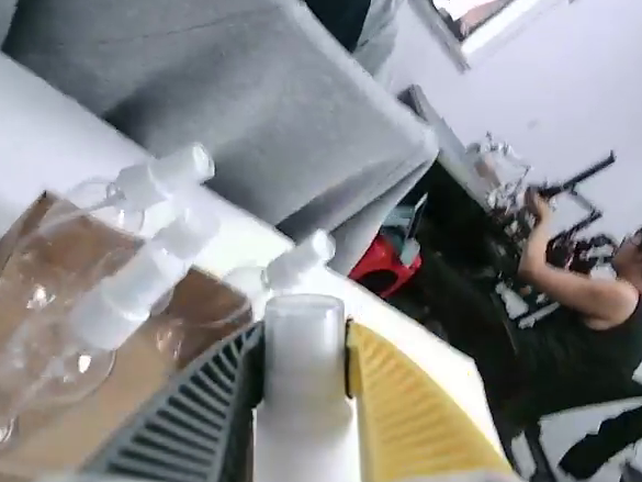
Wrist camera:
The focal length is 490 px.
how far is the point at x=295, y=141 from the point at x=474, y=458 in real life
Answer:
432 millimetres
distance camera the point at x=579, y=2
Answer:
1880 millimetres
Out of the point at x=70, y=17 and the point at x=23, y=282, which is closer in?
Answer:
The point at x=23, y=282
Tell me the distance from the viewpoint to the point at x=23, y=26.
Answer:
428 millimetres
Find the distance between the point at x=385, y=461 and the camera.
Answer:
83 millimetres
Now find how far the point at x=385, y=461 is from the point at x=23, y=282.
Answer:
302 millimetres
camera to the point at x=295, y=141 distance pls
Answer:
490 millimetres
